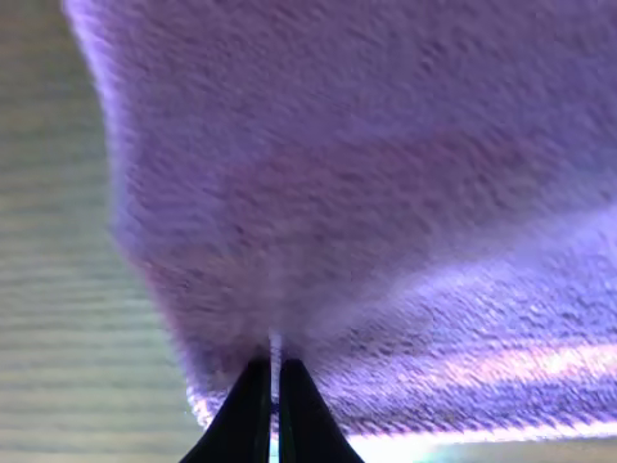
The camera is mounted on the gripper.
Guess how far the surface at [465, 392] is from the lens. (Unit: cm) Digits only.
9.5

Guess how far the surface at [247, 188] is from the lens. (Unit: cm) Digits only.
7.5

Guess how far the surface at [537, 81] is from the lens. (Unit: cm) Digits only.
6.6

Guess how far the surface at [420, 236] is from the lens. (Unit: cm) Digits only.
7.8

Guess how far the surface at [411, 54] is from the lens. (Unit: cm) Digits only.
6.4

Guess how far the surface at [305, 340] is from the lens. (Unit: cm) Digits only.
9.0

